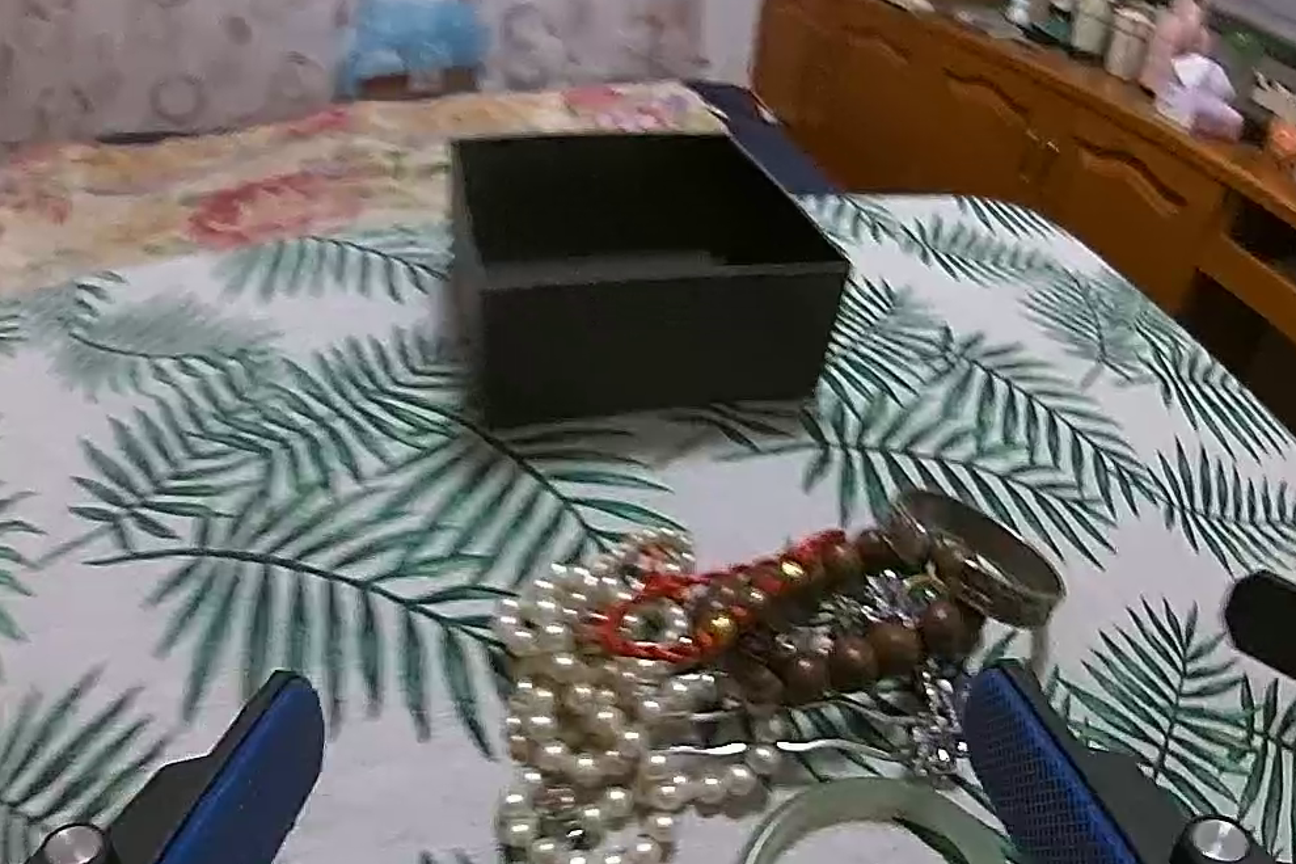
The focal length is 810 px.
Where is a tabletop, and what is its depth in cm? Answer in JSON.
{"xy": [334, 553], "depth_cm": 22.5}
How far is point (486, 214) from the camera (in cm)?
33.9
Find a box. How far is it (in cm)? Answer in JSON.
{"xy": [649, 317], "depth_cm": 25.6}
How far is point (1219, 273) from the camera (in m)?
1.026
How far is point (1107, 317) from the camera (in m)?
0.386
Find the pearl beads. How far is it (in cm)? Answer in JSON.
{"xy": [596, 737], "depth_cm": 18.0}
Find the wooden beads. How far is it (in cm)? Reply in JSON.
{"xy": [856, 652], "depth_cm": 19.1}
